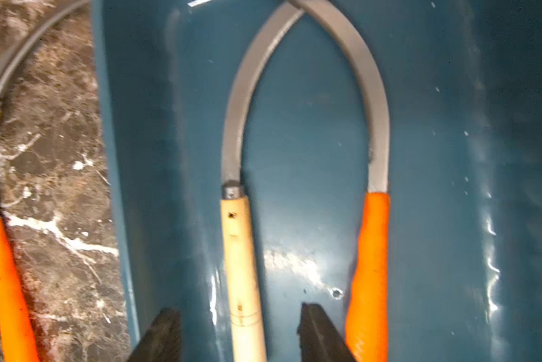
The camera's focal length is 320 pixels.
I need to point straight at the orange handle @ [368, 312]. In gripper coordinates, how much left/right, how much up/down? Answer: 8.3 centimetres to the right, 9.8 centimetres down
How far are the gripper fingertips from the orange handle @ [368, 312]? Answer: ~15.1 centimetres
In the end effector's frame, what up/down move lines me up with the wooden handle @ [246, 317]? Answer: 11.1 centimetres down
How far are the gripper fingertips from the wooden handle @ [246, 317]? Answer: ~13.9 centimetres
